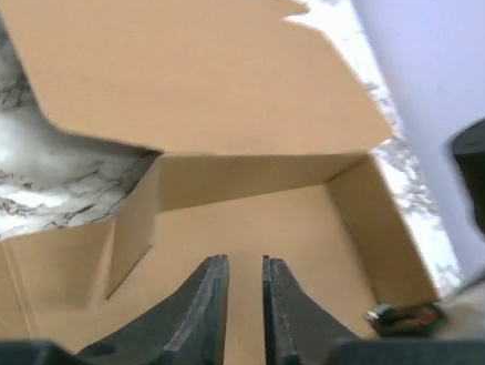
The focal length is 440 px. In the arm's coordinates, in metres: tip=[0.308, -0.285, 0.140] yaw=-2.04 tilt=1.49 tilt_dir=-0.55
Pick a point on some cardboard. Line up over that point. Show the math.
Cardboard: at (144, 49)
Where the gripper would land: (85, 344)
Error right in the picture ≈ -0.025 m (as if seen from straight overhead; perspective puts the point's pixel right of the landing spot)
Error up in the picture ≈ 0.167 m
Picture right, in the arm's axes = (cos(yaw), sin(yaw)) = (cos(-2.04), sin(-2.04)) = (-0.452, -0.892)
Picture up, in the arm's axes = (-sin(yaw), cos(yaw)) = (0.892, -0.452)
Move = error right · picture right + error up · picture up = -0.025 · (-0.452, -0.892) + 0.167 · (0.892, -0.452) = (0.160, -0.053) m
Target = tip + move = (0.308, -0.285) + (0.160, -0.053) = (0.468, -0.338) m
Distance to move = √(0.160² + (-0.053)²) = 0.169 m
Lined up before the move (within 0.02 m)? 0.169 ≥ 0.02, so no
